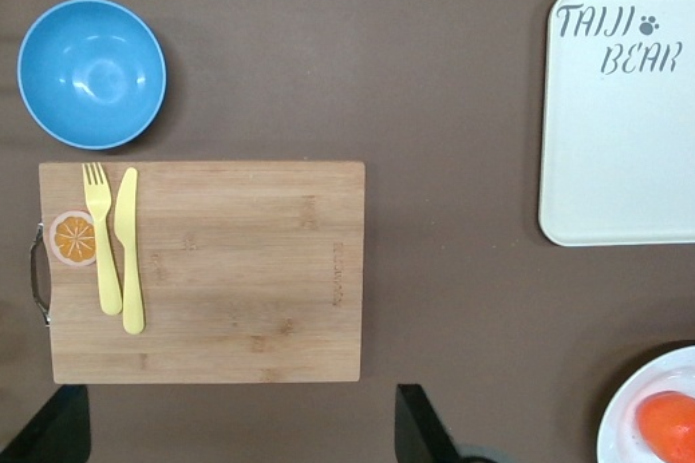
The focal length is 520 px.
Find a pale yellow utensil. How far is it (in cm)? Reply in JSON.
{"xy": [98, 193], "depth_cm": 52.1}
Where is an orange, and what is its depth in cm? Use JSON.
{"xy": [71, 234], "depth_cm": 52.8}
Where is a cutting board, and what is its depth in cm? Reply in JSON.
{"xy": [252, 246], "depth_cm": 53.5}
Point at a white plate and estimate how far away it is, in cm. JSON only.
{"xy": [622, 121], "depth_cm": 53.4}
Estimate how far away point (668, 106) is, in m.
0.533
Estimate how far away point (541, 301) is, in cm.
56.3
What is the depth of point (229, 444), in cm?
57.9
